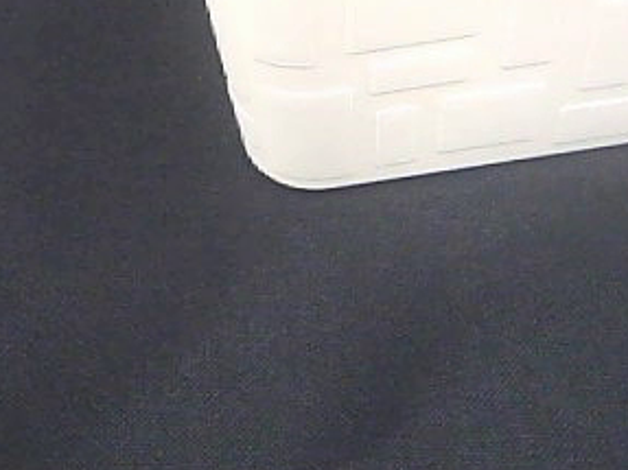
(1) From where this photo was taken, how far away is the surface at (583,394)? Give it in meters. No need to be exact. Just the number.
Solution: 0.37
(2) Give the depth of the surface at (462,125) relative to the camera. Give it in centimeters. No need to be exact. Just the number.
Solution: 41
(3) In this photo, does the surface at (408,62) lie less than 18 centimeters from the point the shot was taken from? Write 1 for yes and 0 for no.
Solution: 0
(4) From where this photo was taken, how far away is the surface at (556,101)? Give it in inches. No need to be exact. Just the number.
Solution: 16
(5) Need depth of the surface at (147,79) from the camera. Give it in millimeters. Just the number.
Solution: 460
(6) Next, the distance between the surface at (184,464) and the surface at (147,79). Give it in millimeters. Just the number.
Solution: 175
